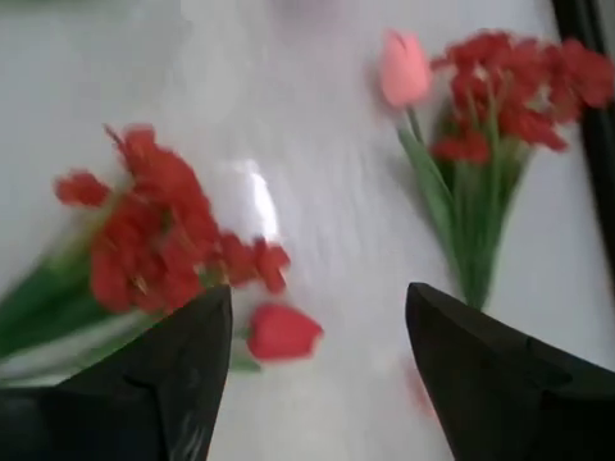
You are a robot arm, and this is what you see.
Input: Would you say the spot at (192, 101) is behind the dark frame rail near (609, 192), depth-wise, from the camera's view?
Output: No.
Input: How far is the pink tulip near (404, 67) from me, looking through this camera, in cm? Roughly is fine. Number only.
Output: 27
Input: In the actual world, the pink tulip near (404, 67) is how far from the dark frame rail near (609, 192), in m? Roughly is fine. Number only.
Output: 0.20
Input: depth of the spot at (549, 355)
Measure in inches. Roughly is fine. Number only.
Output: 3
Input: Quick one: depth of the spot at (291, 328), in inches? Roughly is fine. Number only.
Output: 10
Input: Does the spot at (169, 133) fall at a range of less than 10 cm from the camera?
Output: No.
